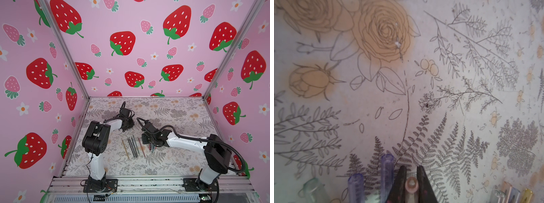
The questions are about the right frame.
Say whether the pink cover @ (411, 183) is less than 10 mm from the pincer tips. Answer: no
